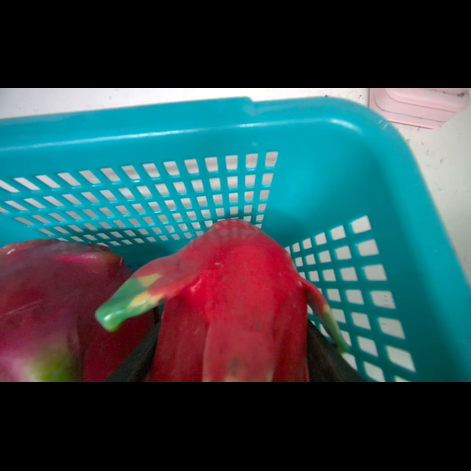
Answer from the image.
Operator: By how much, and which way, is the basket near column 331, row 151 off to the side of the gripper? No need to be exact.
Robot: Roughly 2 inches to the right for the basket near column 331, row 151.
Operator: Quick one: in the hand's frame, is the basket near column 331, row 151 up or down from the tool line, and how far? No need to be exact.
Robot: Approximately 3 inches up.
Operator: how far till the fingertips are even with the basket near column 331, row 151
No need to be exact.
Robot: 1 inch forward.
